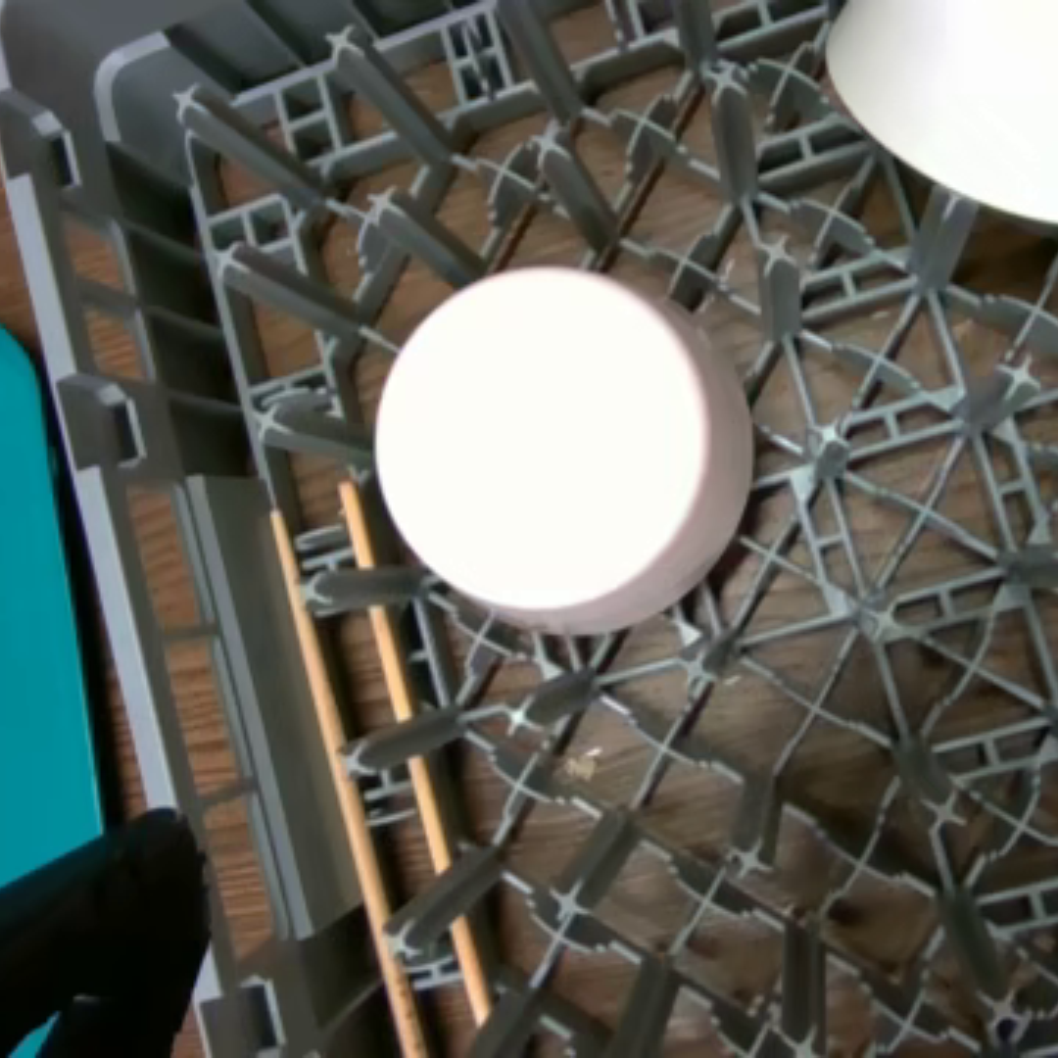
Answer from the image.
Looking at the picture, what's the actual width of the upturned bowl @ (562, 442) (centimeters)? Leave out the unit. 11.1
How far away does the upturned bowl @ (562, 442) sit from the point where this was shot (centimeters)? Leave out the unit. 26.7
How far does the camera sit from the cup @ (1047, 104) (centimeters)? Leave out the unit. 23.9
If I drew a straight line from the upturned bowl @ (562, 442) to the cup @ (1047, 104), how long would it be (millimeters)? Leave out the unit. 152
